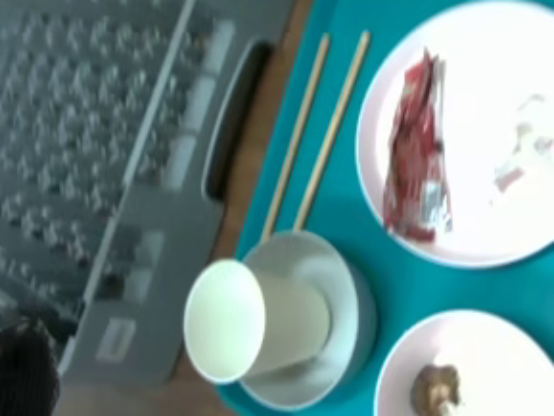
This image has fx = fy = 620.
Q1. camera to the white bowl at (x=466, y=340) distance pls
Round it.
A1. Around 39 cm.

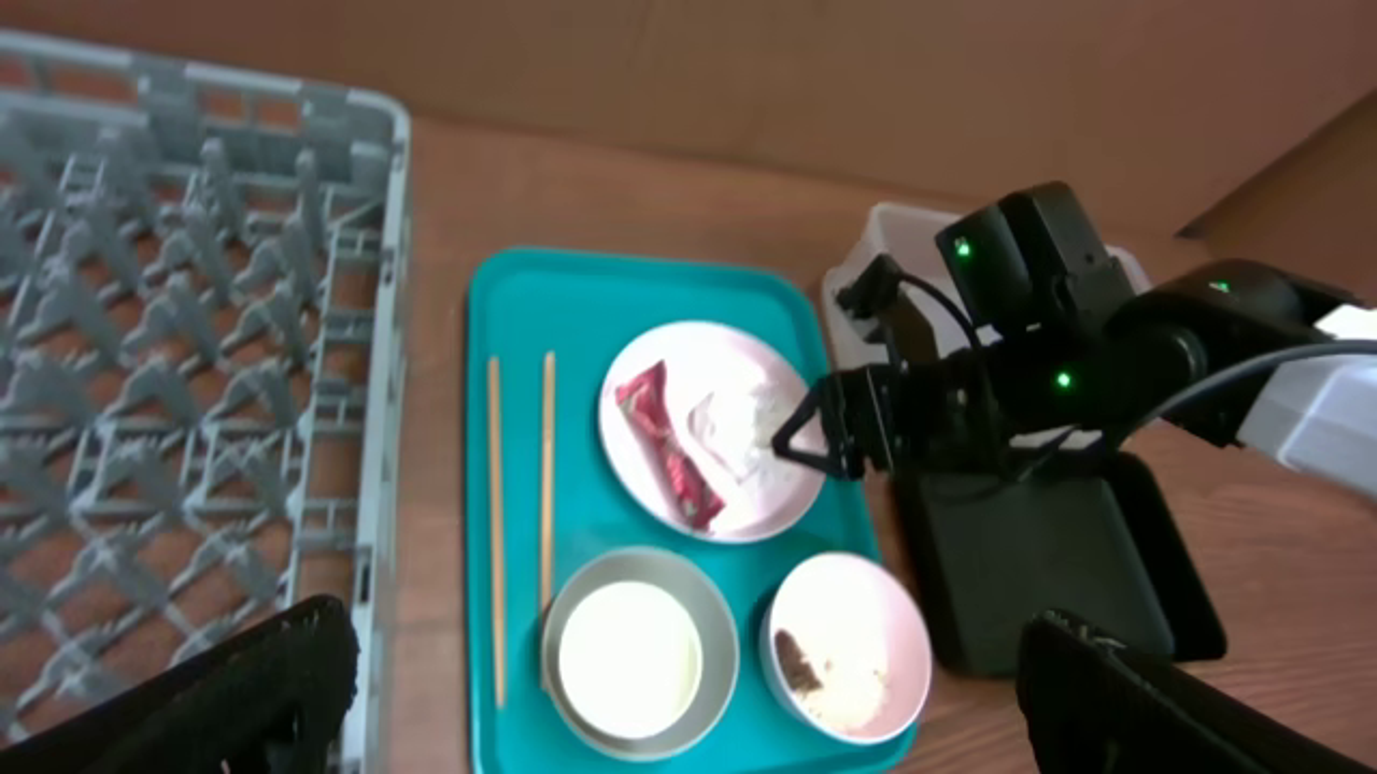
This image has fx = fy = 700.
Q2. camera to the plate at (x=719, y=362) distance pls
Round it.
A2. Around 59 cm.

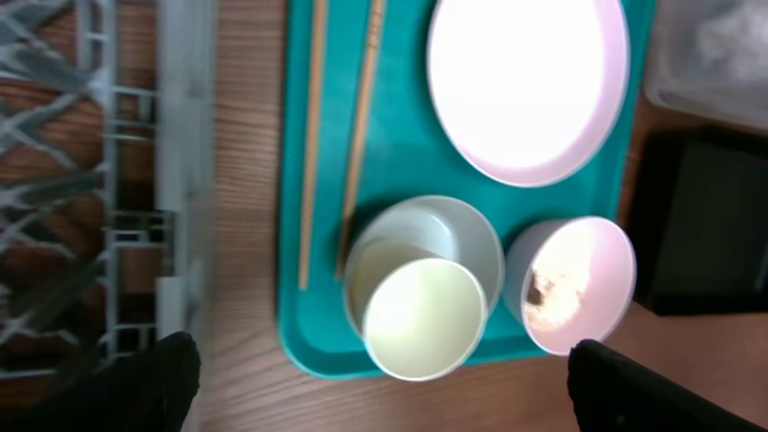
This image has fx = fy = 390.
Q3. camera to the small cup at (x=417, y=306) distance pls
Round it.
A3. Around 23 cm.

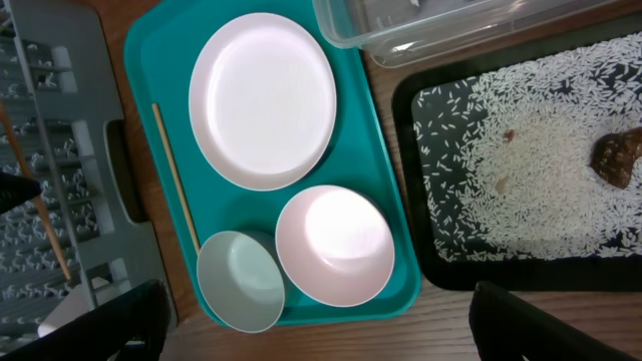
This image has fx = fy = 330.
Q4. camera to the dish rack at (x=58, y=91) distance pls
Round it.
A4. Around 40 cm.

